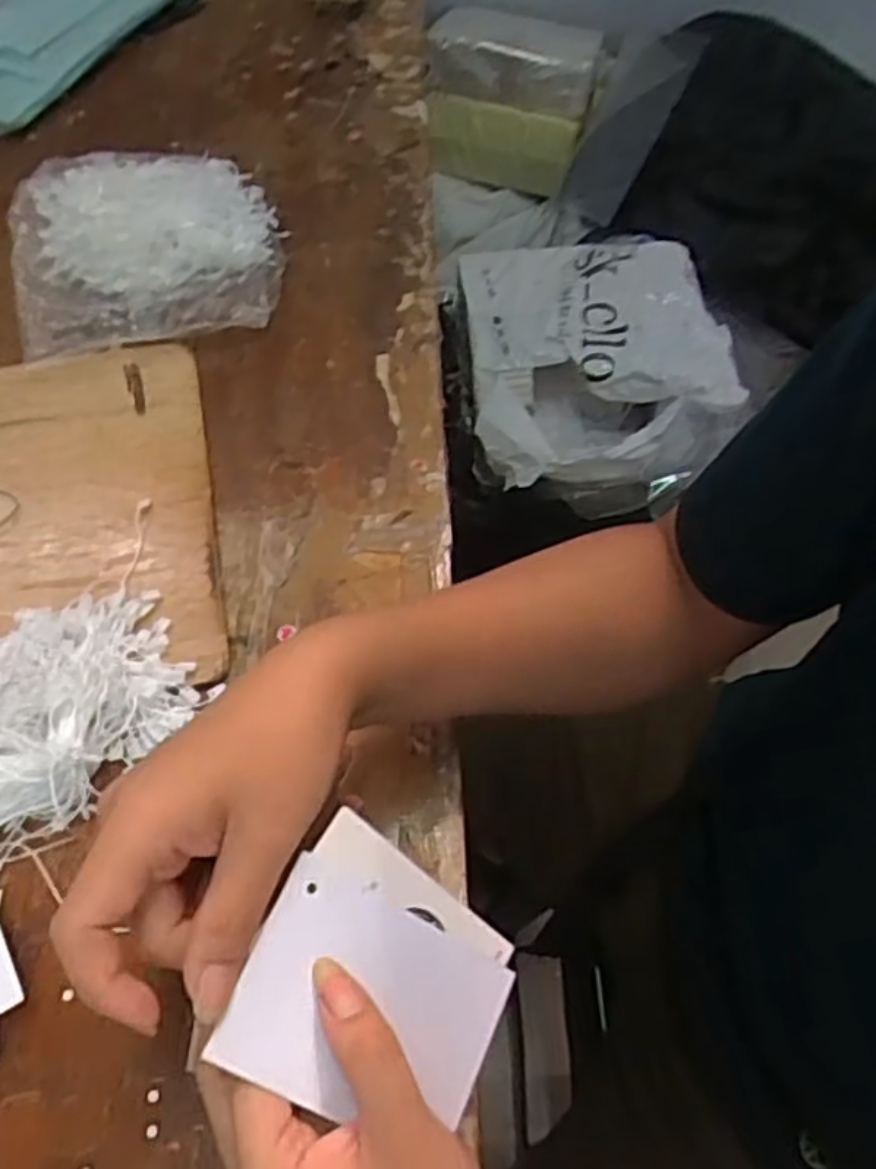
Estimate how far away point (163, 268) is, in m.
0.583
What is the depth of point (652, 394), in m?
0.908
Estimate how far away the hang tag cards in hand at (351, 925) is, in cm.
31.7
